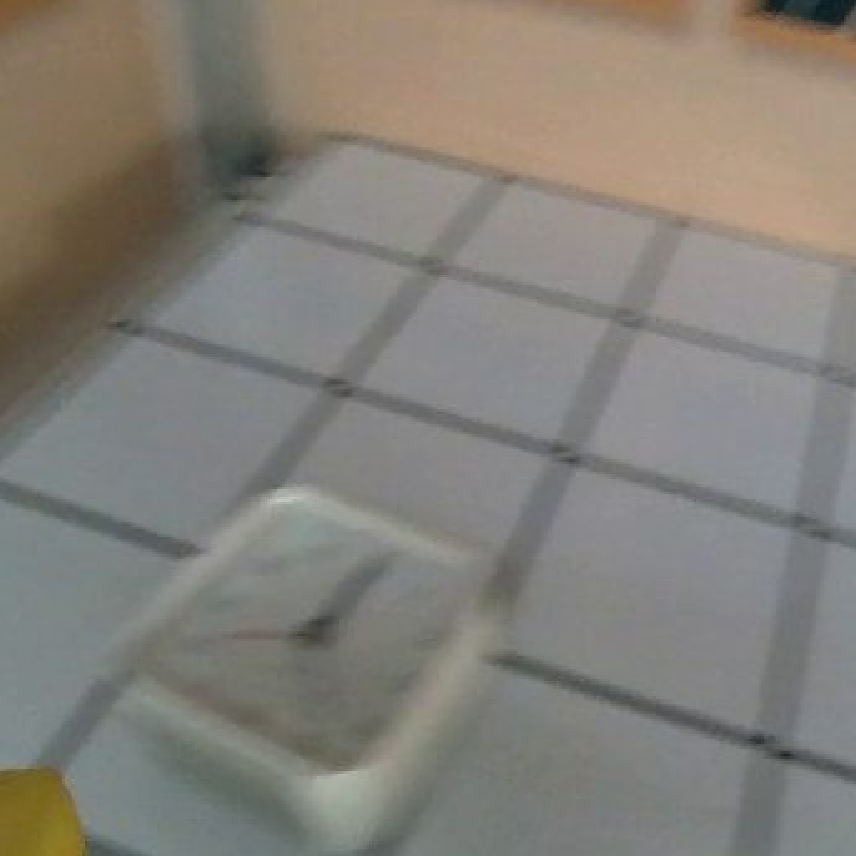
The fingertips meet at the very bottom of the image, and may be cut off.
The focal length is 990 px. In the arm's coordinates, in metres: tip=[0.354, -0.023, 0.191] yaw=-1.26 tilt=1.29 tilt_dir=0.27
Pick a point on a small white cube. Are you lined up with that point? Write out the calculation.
Small white cube: pixel (315, 660)
Where the gripper would land if lowered vertically: below the image
Gap right in the image ≈ -0.051 m
Gap up in the image ≈ 0.119 m
Image right, in the arm's axes = (cos(yaw), sin(yaw)) = (cos(-1.26), sin(-1.26)) = (0.306, -0.952)
Image up, in the arm's axes = (-sin(yaw), cos(yaw)) = (0.952, 0.306)
Move = gap right · image right + gap up · image up = -0.051 · (0.306, -0.952) + 0.119 · (0.952, 0.306) = (0.098, 0.085) m
New position = tip + move = (0.354, -0.023) + (0.098, 0.085) = (0.452, 0.062) m
Distance to move = √(0.098² + 0.085²) = 0.130 m
Lined up (within 0.02 m)? 0.130 ≥ 0.02, so no
